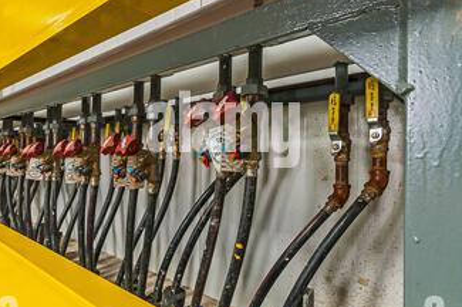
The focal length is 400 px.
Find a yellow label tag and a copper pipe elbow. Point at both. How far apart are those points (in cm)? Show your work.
Yellow label tag: at (371, 100), depth ≈ 82.2 cm
Copper pipe elbow: at (378, 165), depth ≈ 87.8 cm
Gap across the image ≈ 14.2 cm
Depth gap = 87.8 − 82.2 = 5.6 cm
Total distance = √(gap across the image² + depth gap²) = √(14.2² + 5.6²) = 15.3 cm
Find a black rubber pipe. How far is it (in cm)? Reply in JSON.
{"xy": [236, 257], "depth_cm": 93.7}
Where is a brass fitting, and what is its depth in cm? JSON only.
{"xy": [341, 165], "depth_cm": 93.1}
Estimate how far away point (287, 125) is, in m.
1.31
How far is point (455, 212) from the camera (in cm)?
50.6
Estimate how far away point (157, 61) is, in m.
0.93
